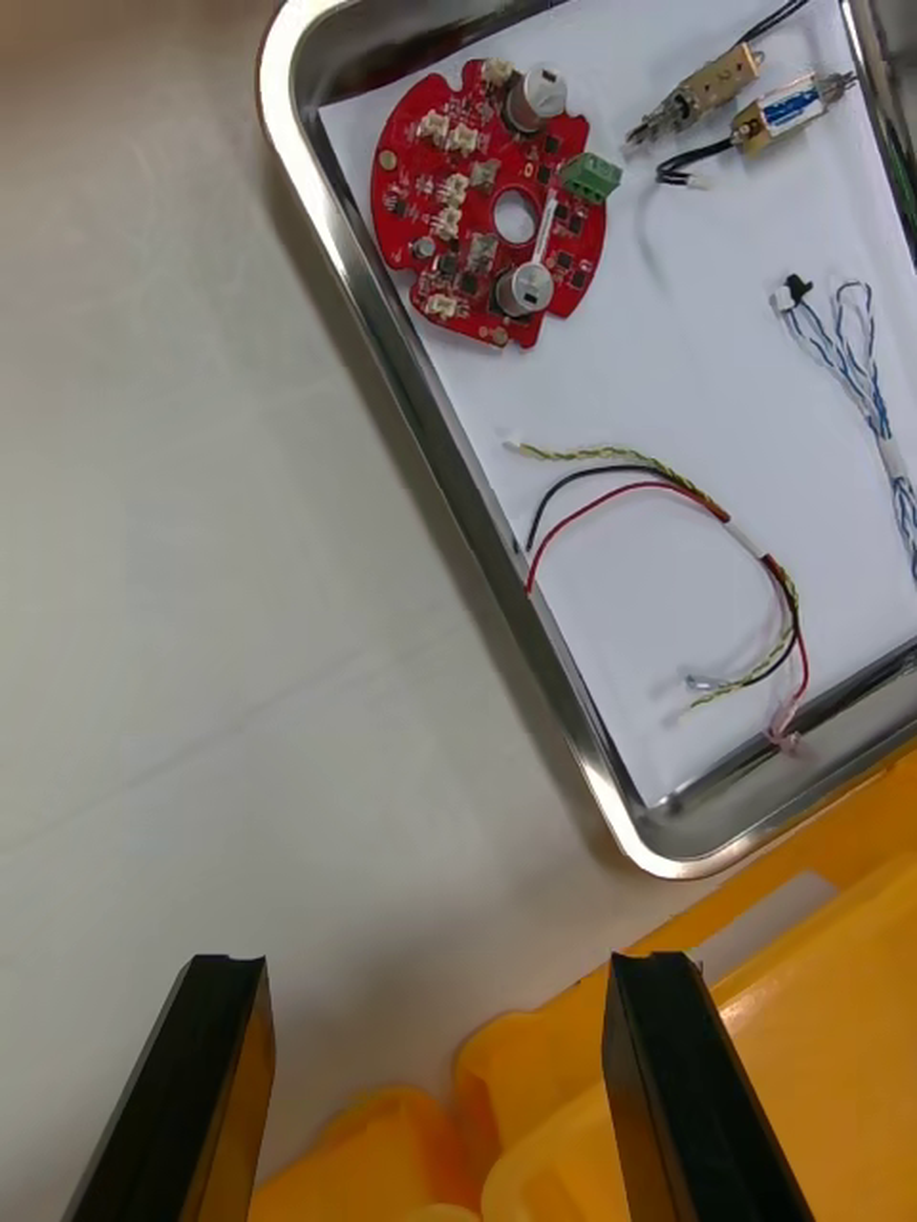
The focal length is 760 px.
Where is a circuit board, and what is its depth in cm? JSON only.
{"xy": [438, 176], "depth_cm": 25.9}
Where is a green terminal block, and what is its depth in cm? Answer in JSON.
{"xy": [587, 176], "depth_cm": 26.7}
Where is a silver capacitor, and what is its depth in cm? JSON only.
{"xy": [539, 96], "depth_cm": 24.9}
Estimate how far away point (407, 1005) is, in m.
0.321
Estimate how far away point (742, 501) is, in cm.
31.8
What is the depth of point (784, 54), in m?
0.291
